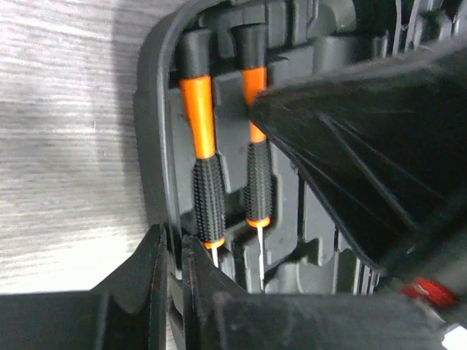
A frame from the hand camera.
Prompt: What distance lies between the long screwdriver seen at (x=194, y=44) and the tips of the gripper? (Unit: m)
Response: About 0.077 m

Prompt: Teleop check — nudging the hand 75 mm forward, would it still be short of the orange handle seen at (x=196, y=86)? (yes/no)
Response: No

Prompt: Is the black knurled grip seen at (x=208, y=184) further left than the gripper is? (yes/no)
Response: No

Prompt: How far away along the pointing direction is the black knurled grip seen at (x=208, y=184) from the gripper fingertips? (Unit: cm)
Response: About 1.8 cm

